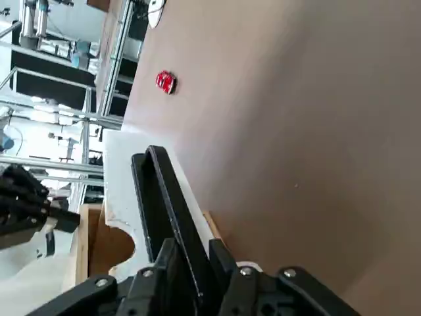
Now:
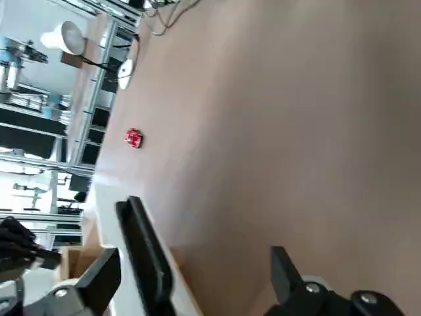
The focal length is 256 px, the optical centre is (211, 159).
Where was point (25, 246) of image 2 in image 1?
[34, 203]
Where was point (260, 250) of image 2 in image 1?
[357, 236]
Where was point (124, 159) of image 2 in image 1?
[154, 108]
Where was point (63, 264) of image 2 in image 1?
[82, 225]
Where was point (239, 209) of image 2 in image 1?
[319, 173]
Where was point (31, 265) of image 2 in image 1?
[42, 227]
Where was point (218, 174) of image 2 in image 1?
[283, 122]
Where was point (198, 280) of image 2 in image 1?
[247, 258]
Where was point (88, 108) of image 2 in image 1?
[115, 55]
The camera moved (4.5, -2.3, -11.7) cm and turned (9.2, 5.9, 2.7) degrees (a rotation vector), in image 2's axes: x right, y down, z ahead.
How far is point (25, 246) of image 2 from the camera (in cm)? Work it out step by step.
Match in image 1: (34, 203)
Lens distortion: small
Corrected for the turn = (34, 203) rotated by (-9.2, -5.9, -2.7) degrees = (-14, 263)
Parallax in x = -14 - 25 = -39 px
Pixels from centre = -14 - 211 = -225 px
Depth = (focal length * move right - pixels from centre * move ahead) / parallax = (256 * 4.5 - (-225) * (-11.7)) / (-39) = (1152 - 2632.5) / (-39) = -1480.5 / (-39) = 38.0 cm
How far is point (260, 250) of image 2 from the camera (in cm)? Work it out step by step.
Match in image 1: (357, 236)
Lens distortion: small
Corrected for the turn = (357, 236) rotated by (-9.2, -5.9, -2.7) degrees = (336, 271)
Parallax in x = 336 - 260 = 76 px
Pixels from centre = 336 - 211 = 125 px
Depth = (focal length * move right - pixels from centre * move ahead) / parallax = (256 * 4.5 - 125 * (-11.7)) / 76 = (1152 - (-1462.5)) / 76 = 2614.5 / 76 = 34.4 cm
